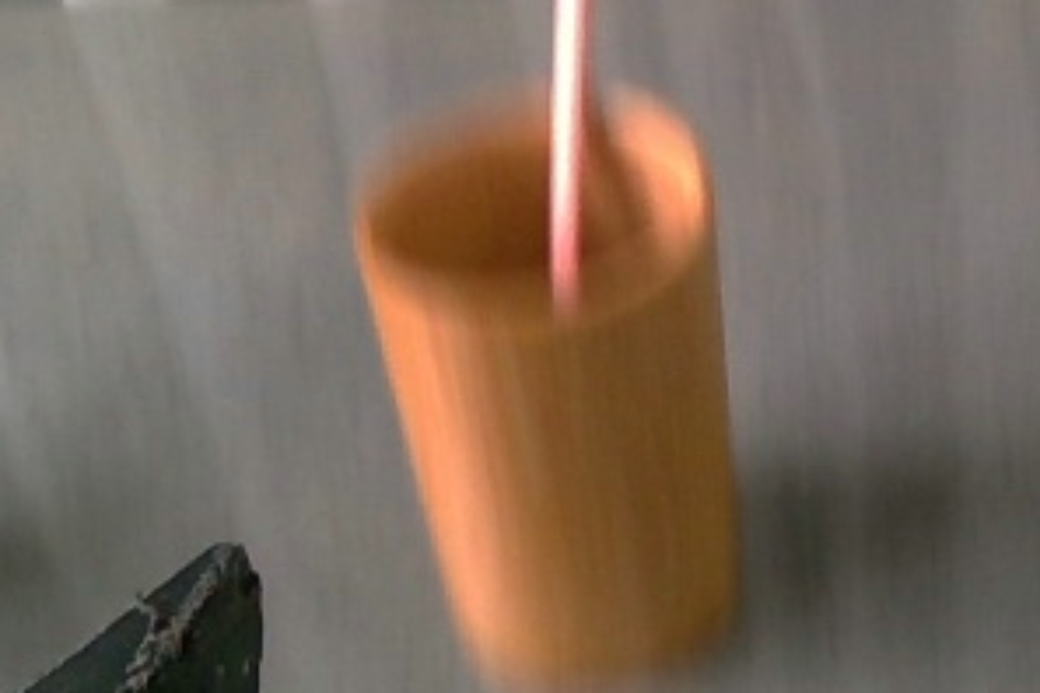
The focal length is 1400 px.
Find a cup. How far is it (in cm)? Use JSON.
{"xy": [562, 425], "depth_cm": 31.0}
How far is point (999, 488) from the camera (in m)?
0.39
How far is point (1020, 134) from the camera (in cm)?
52.6
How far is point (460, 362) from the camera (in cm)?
29.8
